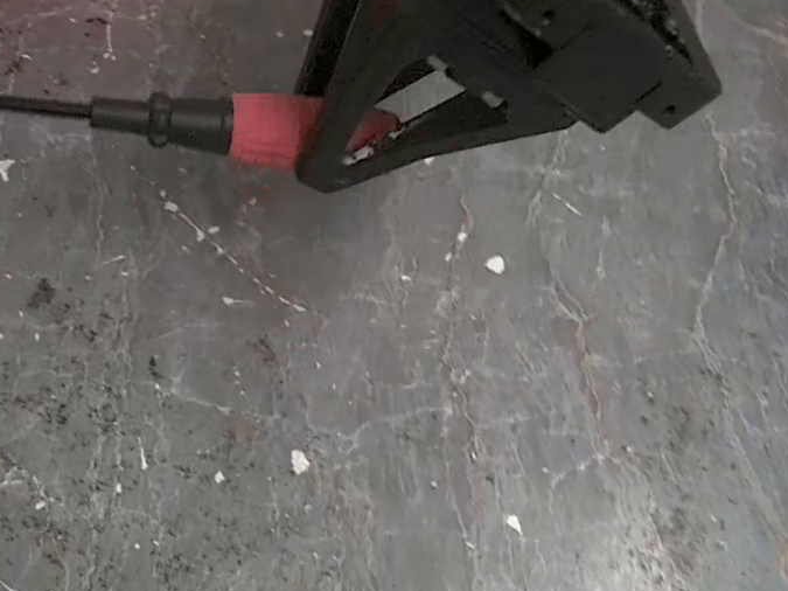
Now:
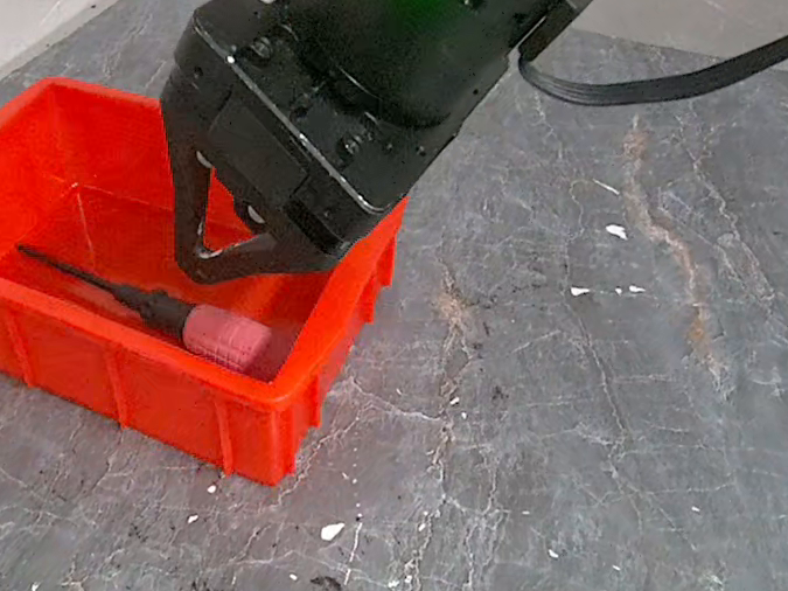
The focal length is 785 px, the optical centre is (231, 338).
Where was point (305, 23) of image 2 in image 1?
moved
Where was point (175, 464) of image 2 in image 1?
out of view
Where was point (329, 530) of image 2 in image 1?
out of view
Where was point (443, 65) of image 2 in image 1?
moved
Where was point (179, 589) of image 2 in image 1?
out of view
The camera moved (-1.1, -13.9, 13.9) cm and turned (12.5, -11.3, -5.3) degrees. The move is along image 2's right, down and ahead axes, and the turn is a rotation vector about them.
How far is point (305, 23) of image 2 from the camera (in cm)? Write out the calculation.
Match in image 1: it moved, so can't triangulate
Estimated depth ≈ 19.1 cm
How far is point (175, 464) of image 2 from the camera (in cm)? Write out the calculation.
Match in image 1: out of view, so can't triangulate
Estimated depth ≈ 30.7 cm
